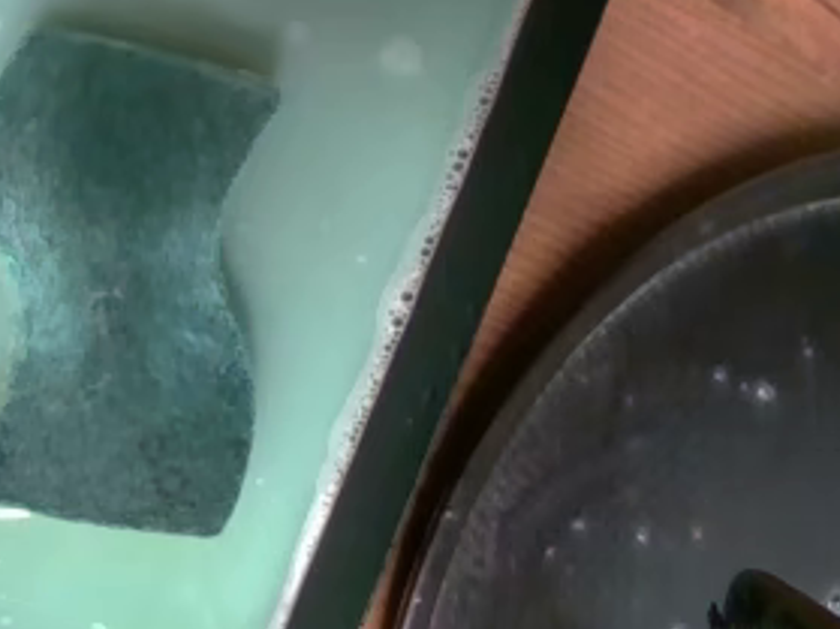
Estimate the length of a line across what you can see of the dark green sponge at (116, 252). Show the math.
True size ≈ 11.1 cm
Edges: (98, 522), (131, 47)
Size in the image = √((131 - 98)² + (522 - 47)²) = 476 px
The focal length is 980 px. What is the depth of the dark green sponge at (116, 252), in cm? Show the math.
Distance from the camera = focal length · true size / size in the image = 980 · 11.1 / 476 = 22.9 cm
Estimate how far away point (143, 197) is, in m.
0.230
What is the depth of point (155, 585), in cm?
26.0
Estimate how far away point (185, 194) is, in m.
0.232
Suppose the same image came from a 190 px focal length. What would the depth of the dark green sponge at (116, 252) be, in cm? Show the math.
Distance from the camera = focal length · true size / size in the image = 190 · 11.1 / 476 = 4.4 cm
